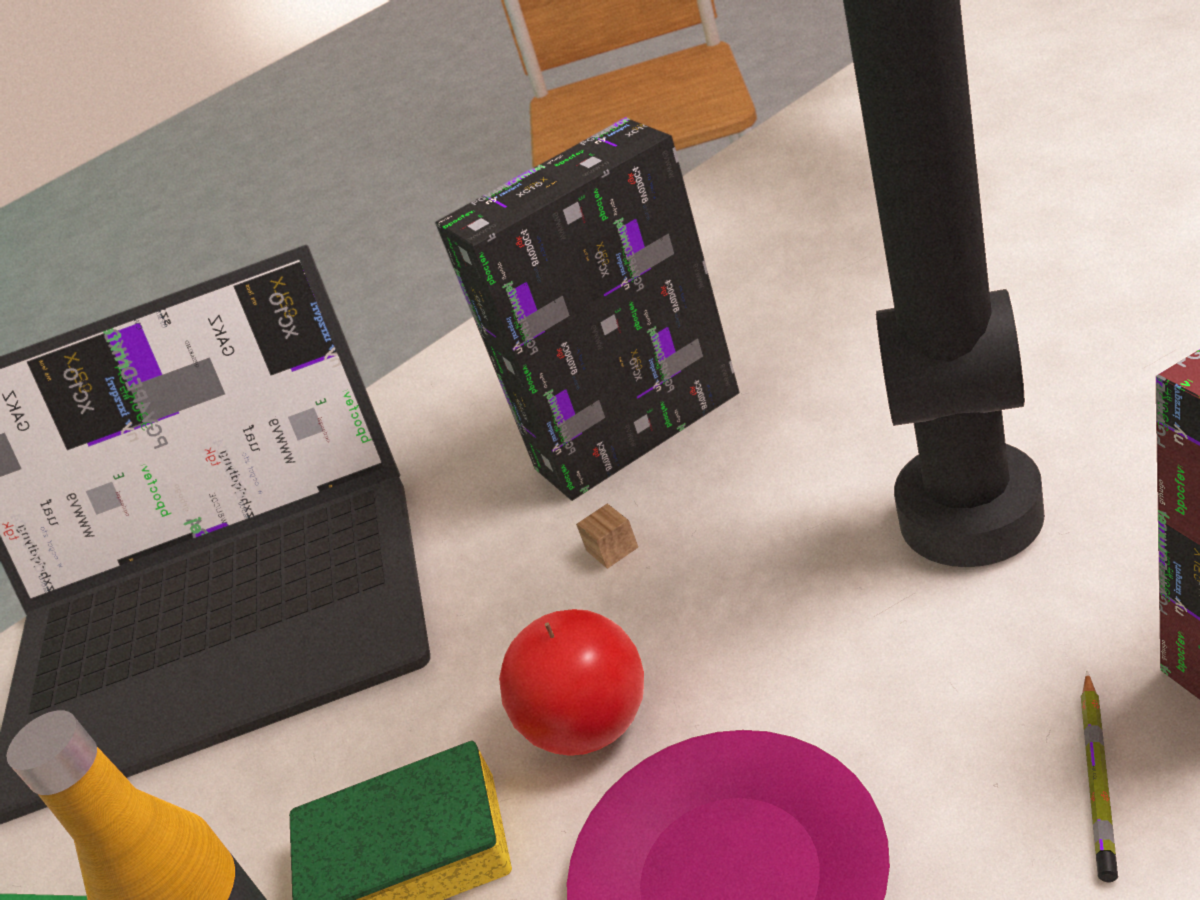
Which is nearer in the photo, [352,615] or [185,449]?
[352,615]

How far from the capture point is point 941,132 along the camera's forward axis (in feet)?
1.95

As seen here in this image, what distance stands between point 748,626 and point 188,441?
459 millimetres

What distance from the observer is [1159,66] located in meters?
1.17

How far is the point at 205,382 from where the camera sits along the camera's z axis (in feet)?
3.15

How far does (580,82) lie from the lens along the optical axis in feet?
8.95

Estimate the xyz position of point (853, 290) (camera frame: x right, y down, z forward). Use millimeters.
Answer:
(205, -129, 1030)

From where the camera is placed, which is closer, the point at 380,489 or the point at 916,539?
the point at 916,539

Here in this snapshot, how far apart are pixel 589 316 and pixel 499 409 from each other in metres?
0.20

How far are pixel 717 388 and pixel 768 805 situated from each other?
1.190 ft

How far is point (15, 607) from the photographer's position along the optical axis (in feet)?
8.59

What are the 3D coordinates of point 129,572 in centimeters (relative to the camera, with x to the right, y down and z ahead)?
(-36.3, 9.4, 98.3)

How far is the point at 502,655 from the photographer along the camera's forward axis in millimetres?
820

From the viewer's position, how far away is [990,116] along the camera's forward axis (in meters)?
1.19

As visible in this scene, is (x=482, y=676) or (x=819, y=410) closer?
(x=482, y=676)

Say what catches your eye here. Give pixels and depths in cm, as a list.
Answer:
- box (594, 303): 85.9 cm
- laptop (200, 522): 97.9 cm

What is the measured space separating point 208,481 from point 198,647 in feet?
0.47

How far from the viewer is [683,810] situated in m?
0.68
